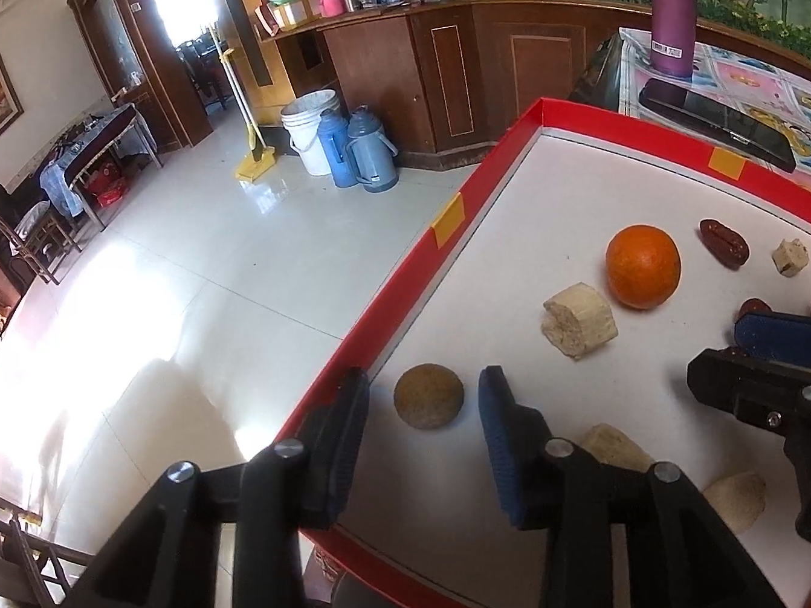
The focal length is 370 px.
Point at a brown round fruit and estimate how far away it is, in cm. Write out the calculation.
Location: (428, 392)
Edge pixels: (394, 396), (463, 396)
Span in pixels = 463 - 394 = 69 px
Actual span ~ 2.3 cm
Distance = focal length * actual span / span in pixels = 370 * 2.3 / 69 = 12.3 cm
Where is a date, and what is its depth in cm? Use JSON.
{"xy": [724, 242], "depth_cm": 13.9}
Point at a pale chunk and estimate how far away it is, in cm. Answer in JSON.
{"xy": [579, 321], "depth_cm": 11.6}
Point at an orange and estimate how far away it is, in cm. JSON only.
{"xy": [643, 266], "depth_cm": 11.9}
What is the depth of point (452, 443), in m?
0.119
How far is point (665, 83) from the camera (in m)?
0.286
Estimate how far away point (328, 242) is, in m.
1.438
